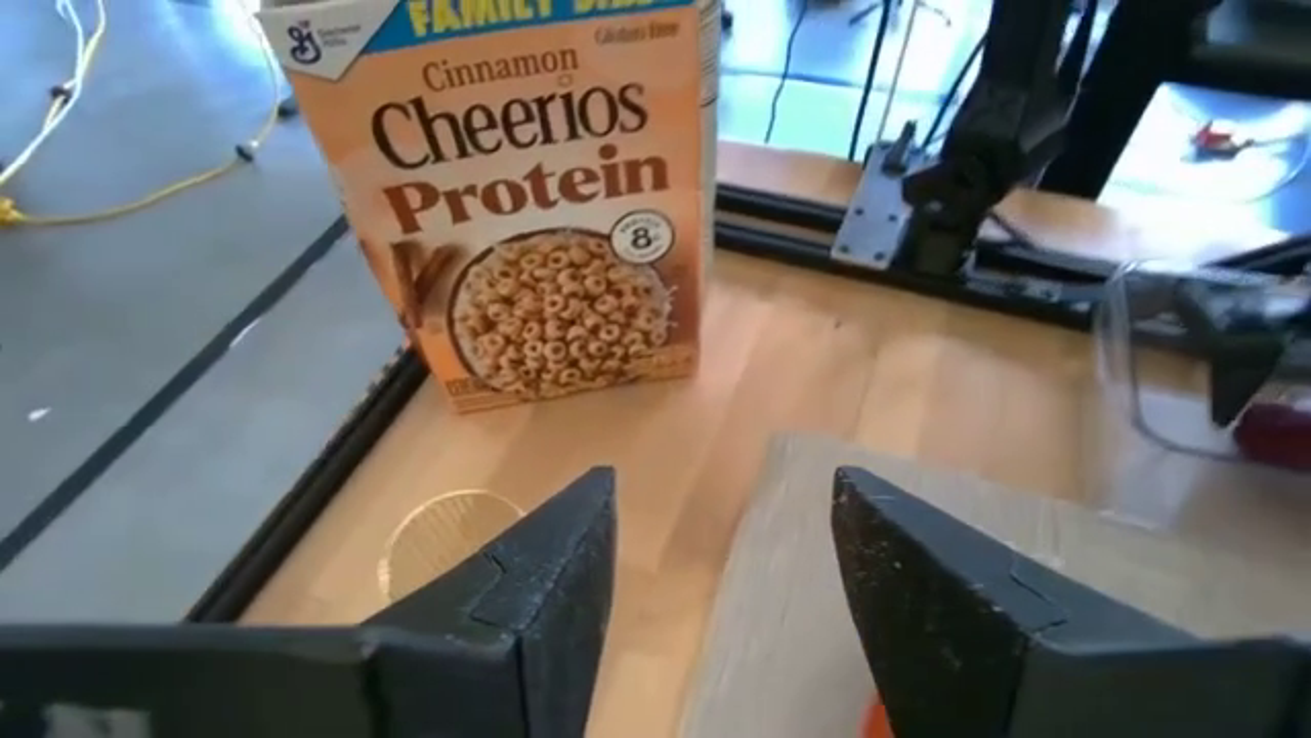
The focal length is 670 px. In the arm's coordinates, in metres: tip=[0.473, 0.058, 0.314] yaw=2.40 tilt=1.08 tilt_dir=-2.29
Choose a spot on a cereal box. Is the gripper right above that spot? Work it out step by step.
Cereal box: at (545, 195)
Where the gripper would land: below the picture
Offset right in the picture ≈ -0.086 m
Offset up in the picture ≈ 0.293 m
Picture right, in the arm's axes = (cos(yaw), sin(yaw)) = (cos(2.40), sin(2.40)) = (-0.737, 0.675)
Picture up, in the arm's axes = (-sin(yaw), cos(yaw)) = (-0.675, -0.737)
Move = offset right * picture right + offset up * picture up = -0.086 * (-0.737, 0.675) + 0.293 * (-0.675, -0.737) = (-0.134, -0.274) m
Target = tip + move = (0.473, 0.058) + (-0.134, -0.274) = (0.339, -0.216) m
Length of the move = sqrt((-0.134)^2 + (-0.274)^2) = 0.305 m
Lined up (within 0.02 m)? 0.305 >= 0.02, so no
